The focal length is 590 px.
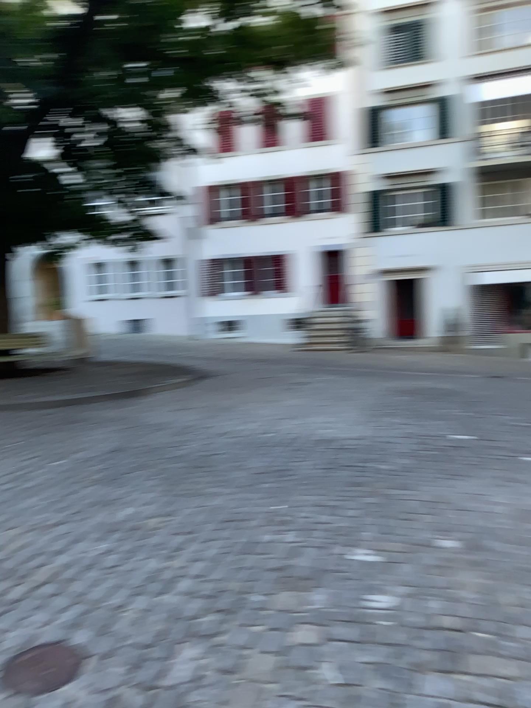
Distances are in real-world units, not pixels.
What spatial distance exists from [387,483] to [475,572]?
1395mm

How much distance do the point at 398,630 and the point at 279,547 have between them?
0.92 m

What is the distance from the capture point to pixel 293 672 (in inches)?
82.6

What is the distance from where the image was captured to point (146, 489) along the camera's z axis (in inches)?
165

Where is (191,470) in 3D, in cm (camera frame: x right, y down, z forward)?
(-59, 99, 466)

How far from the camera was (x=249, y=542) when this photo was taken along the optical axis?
322 centimetres

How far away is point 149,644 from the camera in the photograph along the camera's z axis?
7.45ft

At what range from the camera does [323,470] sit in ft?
15.0

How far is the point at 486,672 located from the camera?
6.82 ft

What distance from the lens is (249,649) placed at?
2.23 meters

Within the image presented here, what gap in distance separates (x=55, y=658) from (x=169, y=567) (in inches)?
31.3

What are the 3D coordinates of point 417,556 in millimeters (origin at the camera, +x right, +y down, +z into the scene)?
(789, 1080, 3016)

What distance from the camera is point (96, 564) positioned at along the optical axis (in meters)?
2.98

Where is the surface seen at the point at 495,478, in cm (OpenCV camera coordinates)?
(171, 98, 434)

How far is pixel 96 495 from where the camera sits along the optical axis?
4070 millimetres
